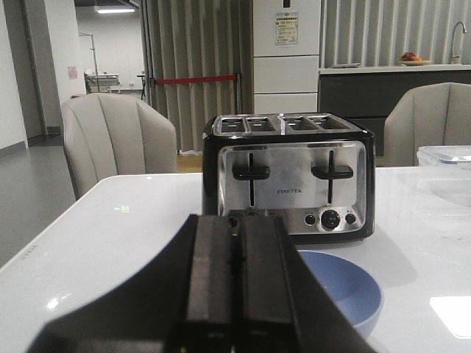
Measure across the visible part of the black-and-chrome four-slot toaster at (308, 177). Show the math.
Physical size ≈ 25.0 cm
Endpoints: (202, 177), (374, 177)
Size in pixels = 374 - 202 = 172 px
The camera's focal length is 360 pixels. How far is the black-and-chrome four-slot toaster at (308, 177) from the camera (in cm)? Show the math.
Distance = focal length · physical size / size in pixels = 360 · 25.0 / 172 = 52.3 cm
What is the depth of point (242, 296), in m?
0.079
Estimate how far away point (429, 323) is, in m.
0.389
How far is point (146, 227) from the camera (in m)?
0.633
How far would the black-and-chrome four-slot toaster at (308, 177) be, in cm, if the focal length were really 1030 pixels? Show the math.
Distance = focal length · physical size / size in pixels = 1030 · 25.0 / 172 = 149.7 cm
